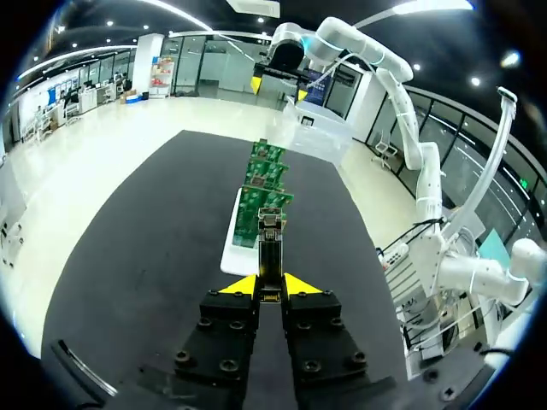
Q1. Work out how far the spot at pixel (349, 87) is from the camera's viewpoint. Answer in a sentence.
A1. In this image, the depth of the spot at pixel (349, 87) is roughly 172.4 in.

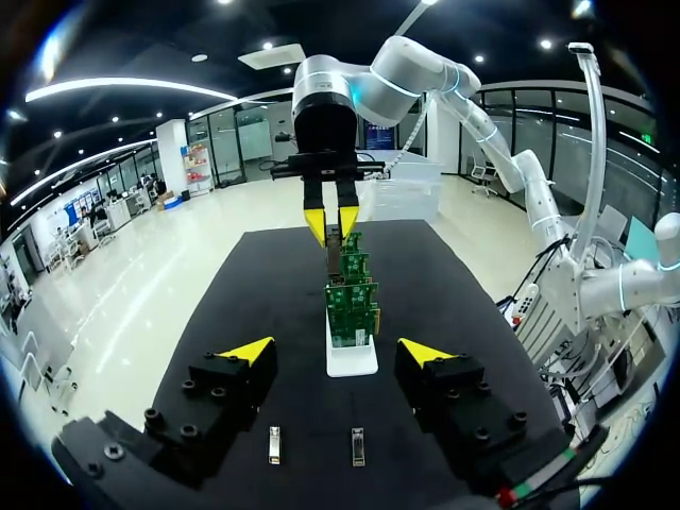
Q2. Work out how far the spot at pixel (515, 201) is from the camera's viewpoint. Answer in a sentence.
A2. In this image, the depth of the spot at pixel (515, 201) is roughly 141.8 in.

